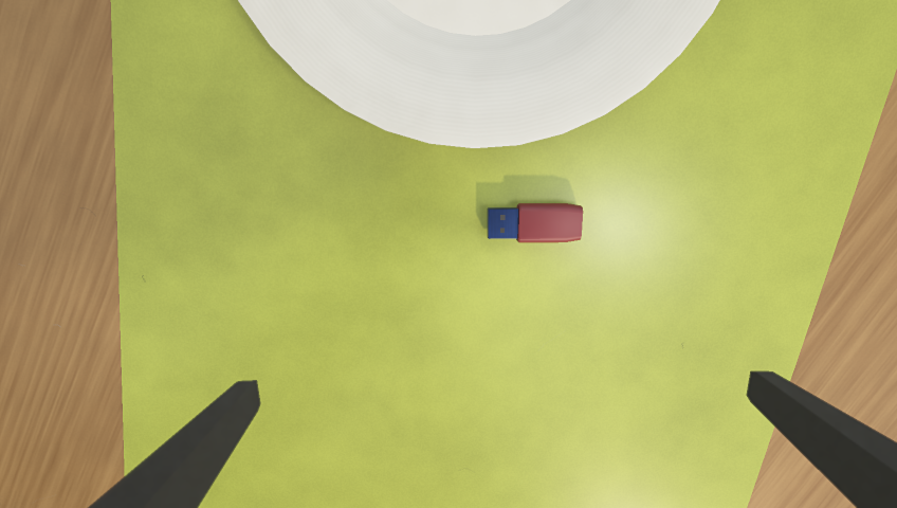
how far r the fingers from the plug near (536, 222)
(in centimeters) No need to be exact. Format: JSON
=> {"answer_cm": 9}
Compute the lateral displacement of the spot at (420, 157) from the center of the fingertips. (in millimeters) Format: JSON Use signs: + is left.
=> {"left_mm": 23}
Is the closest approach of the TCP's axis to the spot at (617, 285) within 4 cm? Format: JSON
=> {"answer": false}
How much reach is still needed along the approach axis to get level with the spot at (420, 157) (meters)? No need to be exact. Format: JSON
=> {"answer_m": 0.09}
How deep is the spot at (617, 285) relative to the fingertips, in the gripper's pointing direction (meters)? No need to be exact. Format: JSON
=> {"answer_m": 0.09}
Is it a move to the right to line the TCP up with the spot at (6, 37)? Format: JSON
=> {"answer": false}
